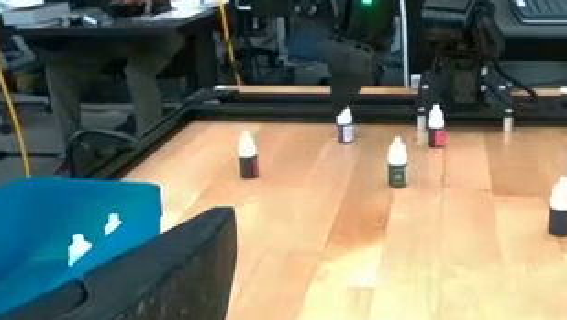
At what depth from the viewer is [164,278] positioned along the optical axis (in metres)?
0.081

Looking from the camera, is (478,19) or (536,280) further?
(478,19)

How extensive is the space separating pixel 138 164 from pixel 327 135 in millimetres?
220

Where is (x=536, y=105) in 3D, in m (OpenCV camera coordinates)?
(0.320, -0.068, 0.712)

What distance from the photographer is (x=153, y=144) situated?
2.368 feet

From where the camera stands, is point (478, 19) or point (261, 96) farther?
point (261, 96)

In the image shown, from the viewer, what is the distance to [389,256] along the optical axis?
1.512ft

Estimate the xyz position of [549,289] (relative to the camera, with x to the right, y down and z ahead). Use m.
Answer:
(0.187, 0.091, 0.399)

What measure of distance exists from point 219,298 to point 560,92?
74.4 cm

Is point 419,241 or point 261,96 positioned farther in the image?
point 261,96

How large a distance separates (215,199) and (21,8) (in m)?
1.913

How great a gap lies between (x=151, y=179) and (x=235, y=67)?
1.536m

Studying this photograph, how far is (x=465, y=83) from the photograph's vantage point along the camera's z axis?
71.6 centimetres

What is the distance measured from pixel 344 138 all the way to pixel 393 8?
17.9cm

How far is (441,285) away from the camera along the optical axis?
16.44 inches

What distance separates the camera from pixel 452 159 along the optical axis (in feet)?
2.052

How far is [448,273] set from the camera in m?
0.431

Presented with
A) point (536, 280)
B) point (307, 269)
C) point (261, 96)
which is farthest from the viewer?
point (261, 96)

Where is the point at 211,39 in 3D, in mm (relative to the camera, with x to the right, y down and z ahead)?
(-244, -426, 2132)

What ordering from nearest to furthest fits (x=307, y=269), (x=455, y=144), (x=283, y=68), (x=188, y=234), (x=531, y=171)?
(x=188, y=234) < (x=307, y=269) < (x=531, y=171) < (x=455, y=144) < (x=283, y=68)

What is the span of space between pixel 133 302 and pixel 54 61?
2.360 m

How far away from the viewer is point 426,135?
2.308 feet

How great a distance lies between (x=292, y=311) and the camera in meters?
0.409
